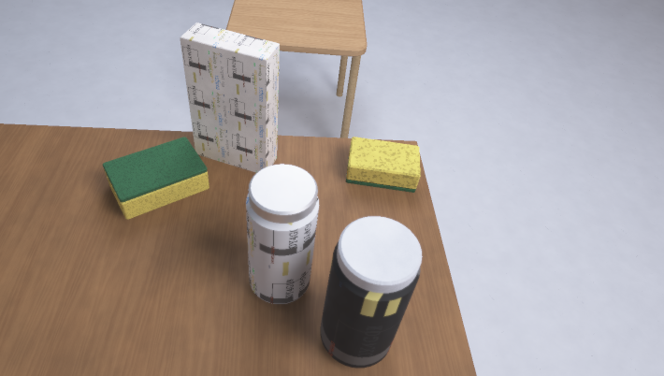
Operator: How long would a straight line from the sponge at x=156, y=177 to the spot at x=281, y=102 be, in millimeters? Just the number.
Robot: 1482
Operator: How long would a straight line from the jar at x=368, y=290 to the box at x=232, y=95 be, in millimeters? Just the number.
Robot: 293
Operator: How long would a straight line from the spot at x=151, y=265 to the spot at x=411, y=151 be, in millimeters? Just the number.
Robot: 348
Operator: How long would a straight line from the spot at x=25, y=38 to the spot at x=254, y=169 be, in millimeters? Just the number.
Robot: 2080
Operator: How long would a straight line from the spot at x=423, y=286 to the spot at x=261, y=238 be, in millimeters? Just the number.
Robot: 206
